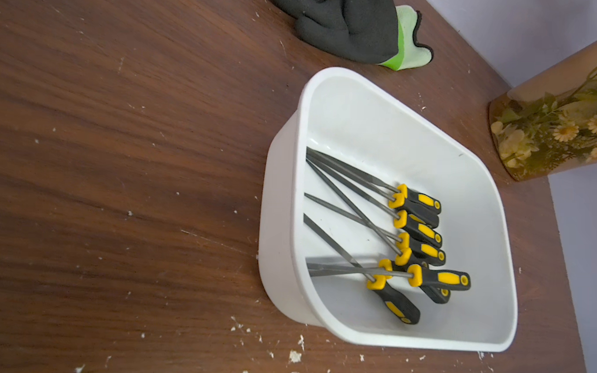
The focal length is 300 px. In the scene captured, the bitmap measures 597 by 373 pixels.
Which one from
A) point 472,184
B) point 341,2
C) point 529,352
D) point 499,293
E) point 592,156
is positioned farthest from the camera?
point 592,156

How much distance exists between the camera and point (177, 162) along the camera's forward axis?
18.9cm

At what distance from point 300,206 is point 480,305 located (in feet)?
0.763

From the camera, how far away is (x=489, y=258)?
0.291 metres

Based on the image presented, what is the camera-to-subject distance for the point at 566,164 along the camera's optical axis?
468 mm

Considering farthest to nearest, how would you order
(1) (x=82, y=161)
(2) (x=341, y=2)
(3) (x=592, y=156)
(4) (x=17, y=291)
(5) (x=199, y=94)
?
(3) (x=592, y=156), (2) (x=341, y=2), (5) (x=199, y=94), (1) (x=82, y=161), (4) (x=17, y=291)

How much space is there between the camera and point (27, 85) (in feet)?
0.506

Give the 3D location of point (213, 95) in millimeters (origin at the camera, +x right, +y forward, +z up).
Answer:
(-63, 221, 60)

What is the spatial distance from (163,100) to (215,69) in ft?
0.164

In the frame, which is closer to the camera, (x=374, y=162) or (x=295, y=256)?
(x=295, y=256)

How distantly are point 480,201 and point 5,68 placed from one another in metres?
0.373

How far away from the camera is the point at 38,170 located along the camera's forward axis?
0.144 metres

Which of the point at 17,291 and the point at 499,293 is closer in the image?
the point at 17,291

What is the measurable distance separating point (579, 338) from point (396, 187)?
56.0 cm

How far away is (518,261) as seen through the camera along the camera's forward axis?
1.516 ft

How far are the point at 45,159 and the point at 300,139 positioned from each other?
0.134 metres

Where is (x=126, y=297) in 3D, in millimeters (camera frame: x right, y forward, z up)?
(-93, 149, -56)

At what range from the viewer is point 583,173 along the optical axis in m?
0.626

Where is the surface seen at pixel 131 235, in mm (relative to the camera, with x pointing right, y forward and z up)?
(-94, 160, -26)

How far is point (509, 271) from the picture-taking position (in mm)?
277

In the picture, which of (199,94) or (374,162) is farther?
(374,162)

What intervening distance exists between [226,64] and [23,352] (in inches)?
8.11

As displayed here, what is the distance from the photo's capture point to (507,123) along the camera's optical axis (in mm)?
505
